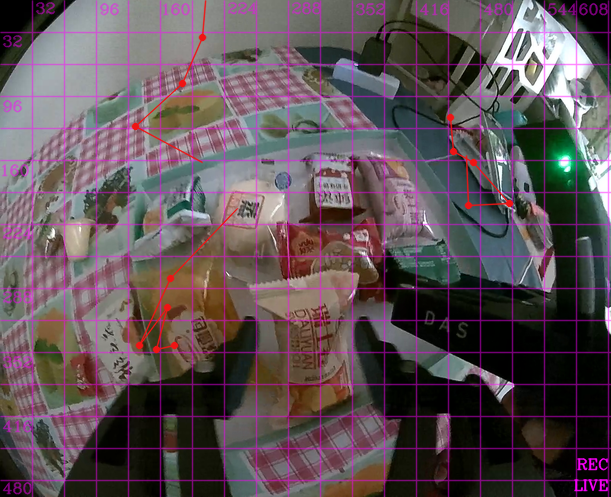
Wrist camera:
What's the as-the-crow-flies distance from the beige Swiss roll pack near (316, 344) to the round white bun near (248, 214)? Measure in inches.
3.7 in
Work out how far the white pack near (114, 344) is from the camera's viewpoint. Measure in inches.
5.3 in
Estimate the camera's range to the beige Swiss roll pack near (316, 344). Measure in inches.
4.7 in
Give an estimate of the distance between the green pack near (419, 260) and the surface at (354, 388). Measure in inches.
4.4 in
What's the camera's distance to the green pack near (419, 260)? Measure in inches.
6.6 in
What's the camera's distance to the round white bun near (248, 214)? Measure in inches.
6.0 in
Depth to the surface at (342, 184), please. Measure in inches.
7.7 in
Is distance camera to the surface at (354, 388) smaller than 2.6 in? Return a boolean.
false
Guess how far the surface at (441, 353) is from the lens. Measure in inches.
7.0 in
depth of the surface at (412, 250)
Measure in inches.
6.7 in
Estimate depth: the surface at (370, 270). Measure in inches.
6.2 in
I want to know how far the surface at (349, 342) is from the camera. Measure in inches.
6.9 in
